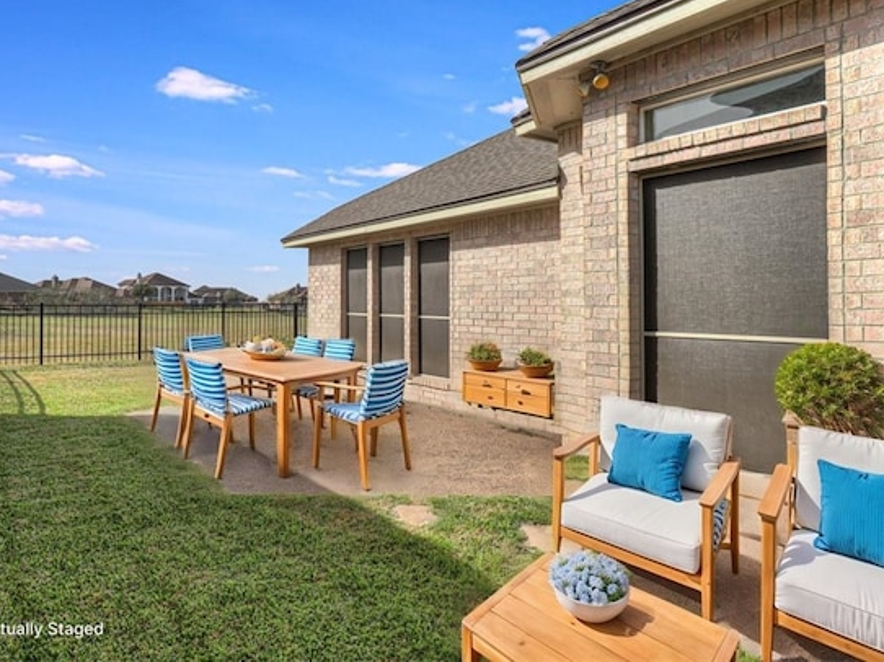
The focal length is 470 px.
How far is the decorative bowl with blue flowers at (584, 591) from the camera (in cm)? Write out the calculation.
Edge pixels: (550, 586), (631, 586)
True span: about 32.3 cm
Span in pixels = 631 - 550 = 81 px
Depth = focal length * true span / span in pixels = 470 * 32.3 / 81 = 187.4 cm
